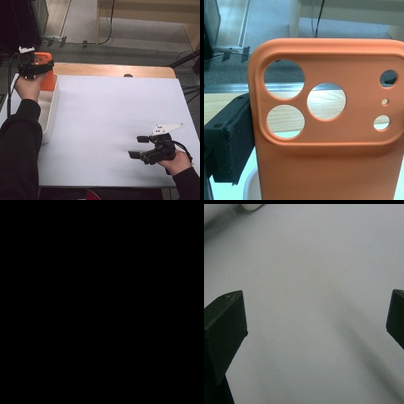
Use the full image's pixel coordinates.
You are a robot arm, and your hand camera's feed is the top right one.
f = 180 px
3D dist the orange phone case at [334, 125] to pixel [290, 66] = 138.3cm
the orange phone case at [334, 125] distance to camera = 7.5cm
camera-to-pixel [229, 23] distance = 169.4cm
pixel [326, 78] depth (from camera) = 7.1cm
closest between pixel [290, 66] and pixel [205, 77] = pixel [205, 77]
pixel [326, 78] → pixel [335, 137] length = 2.6cm
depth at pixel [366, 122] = 7.5cm
